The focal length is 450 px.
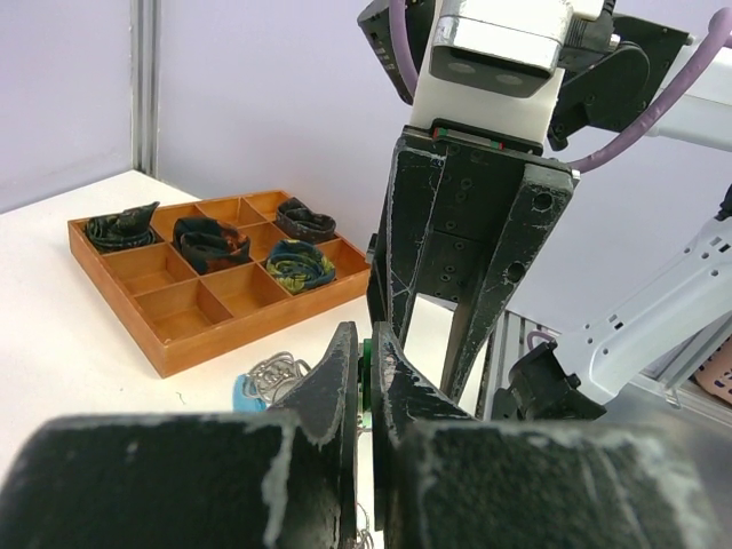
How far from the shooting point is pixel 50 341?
0.476 metres

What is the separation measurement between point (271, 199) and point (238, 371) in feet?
1.208

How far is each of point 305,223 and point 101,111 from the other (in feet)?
1.309

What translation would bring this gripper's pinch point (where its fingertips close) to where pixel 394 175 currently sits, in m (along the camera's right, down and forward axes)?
(0.011, -0.060, 0.036)

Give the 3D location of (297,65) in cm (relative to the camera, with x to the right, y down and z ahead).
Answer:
(-11.9, -32.9, 70.1)

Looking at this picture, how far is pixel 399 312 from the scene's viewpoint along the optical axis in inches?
7.87

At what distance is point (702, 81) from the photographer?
257 mm

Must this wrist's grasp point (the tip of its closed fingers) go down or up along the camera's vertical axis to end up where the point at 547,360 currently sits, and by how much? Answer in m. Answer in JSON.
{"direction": "down", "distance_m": 0.070}

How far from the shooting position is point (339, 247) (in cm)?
72.8

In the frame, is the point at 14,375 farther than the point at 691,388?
No

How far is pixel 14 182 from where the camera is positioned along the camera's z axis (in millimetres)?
646

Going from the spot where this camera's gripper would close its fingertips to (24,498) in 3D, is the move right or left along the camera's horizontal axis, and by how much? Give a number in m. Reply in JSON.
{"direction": "left", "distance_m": 0.021}

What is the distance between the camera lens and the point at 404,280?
0.198 metres

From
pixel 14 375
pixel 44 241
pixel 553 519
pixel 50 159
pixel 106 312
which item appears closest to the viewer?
pixel 553 519

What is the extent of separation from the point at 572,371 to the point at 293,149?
1.864 ft

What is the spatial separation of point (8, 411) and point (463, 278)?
0.435 metres

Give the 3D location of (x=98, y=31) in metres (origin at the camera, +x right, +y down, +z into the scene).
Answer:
(-0.418, -0.370, 0.673)

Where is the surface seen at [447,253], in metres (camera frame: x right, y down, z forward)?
(0.037, -0.010, 0.224)

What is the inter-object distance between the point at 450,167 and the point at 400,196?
26 mm

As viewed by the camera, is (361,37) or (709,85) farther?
(361,37)

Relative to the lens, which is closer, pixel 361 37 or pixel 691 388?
pixel 361 37

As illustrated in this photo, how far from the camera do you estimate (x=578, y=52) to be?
0.147 meters

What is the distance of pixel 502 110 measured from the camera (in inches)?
7.33

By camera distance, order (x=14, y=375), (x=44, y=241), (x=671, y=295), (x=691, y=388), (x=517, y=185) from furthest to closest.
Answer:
(x=691, y=388), (x=44, y=241), (x=14, y=375), (x=671, y=295), (x=517, y=185)

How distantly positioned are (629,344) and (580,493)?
16.96 inches

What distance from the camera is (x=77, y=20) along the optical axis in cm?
63.5

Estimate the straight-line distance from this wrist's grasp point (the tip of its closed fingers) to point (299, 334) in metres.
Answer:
0.459
